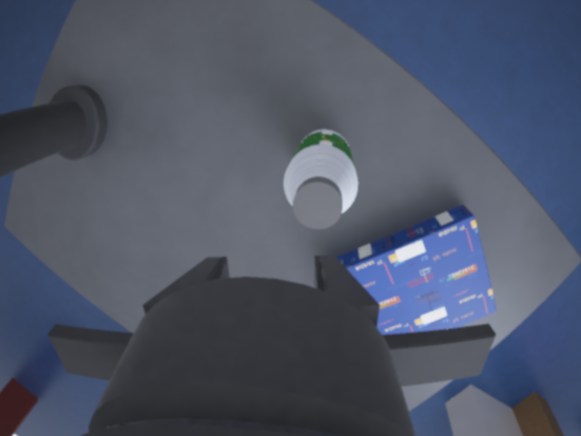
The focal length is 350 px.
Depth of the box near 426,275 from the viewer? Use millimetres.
344 mm
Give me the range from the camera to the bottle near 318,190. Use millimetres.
204 mm
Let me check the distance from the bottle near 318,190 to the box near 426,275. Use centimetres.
20.3 cm
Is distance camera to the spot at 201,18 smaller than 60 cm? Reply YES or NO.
YES
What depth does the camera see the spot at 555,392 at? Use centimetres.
138.7 cm
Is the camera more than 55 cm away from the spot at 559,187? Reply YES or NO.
YES
